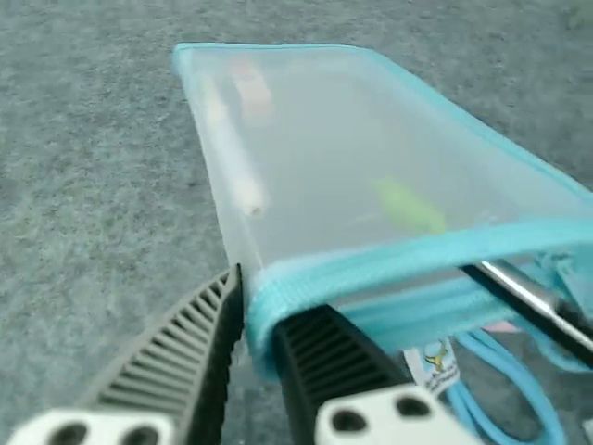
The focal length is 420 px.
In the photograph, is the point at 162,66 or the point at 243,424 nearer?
the point at 243,424

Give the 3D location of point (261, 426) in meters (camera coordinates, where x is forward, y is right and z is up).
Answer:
(0.155, -0.010, -0.075)

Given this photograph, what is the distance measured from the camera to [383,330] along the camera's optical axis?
12.4 centimetres

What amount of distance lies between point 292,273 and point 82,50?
0.22 meters

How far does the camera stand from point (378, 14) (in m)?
0.33

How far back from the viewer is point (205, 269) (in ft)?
0.63

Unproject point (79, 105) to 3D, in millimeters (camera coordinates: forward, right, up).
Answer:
(231, -115, 63)

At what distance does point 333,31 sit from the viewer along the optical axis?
31.2 centimetres

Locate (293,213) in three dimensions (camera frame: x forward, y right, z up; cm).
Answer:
(17.0, 0.2, 0.3)

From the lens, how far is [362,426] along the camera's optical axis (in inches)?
2.79

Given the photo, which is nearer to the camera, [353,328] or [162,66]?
[353,328]

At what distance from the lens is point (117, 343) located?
170 mm

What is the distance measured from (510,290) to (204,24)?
260 millimetres

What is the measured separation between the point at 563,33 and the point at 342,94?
24.6 centimetres

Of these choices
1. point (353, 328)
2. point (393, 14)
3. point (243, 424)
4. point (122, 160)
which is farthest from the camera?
point (393, 14)

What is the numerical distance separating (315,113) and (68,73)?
144 mm

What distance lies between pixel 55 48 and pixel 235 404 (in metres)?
0.23

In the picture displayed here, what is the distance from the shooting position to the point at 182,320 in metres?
0.10

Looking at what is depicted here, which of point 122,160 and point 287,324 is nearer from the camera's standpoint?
point 287,324

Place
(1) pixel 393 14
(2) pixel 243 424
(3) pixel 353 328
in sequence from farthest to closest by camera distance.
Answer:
1. (1) pixel 393 14
2. (2) pixel 243 424
3. (3) pixel 353 328

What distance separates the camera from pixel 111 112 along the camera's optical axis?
0.761ft

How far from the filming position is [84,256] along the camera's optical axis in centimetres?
18.7

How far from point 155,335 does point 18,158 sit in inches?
6.31
